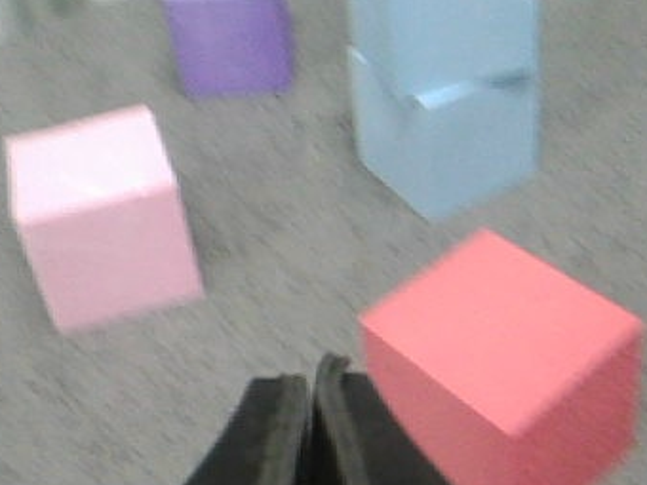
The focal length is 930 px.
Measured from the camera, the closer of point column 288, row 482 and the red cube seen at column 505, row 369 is point column 288, row 482.
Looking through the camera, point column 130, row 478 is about thirty-three centimetres away.
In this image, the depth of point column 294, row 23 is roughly fifty-eight centimetres.
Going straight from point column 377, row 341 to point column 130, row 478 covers eleven centimetres.
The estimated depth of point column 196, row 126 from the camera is fifty centimetres.
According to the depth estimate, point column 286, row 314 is thirty-eight centimetres from the camera.
